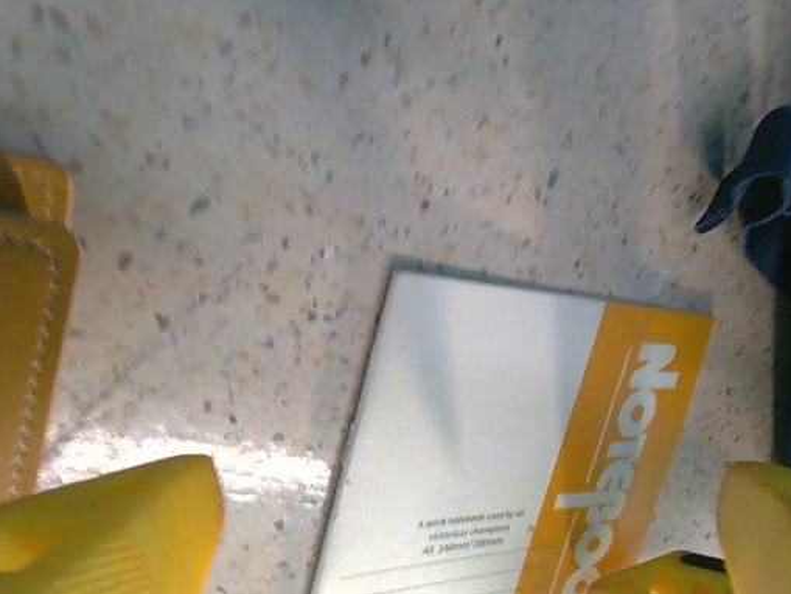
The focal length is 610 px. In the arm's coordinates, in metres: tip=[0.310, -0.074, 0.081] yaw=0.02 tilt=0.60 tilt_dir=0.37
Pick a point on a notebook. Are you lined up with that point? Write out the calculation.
Notebook: at (491, 442)
Spot straight below the gripper: (319, 343)
Offset right in the picture: about 0.052 m
Offset up in the picture: about -0.044 m
Picture right, in the arm's axes = (cos(yaw), sin(yaw)) = (cos(0.02), sin(0.02)) = (1.000, 0.020)
Picture up, in the arm's axes = (-sin(yaw), cos(yaw)) = (-0.020, 1.000)
Move = offset right * picture right + offset up * picture up = 0.052 * (1.000, 0.020) + (-0.044) * (-0.020, 1.000) = (0.053, -0.043) m
Goal = tip + move = (0.310, -0.074) + (0.053, -0.043) = (0.363, -0.117) m
Length of the move = sqrt(0.053^2 + (-0.043)^2) = 0.068 m
Lined up (within 0.02 m)? 0.068 >= 0.02, so no
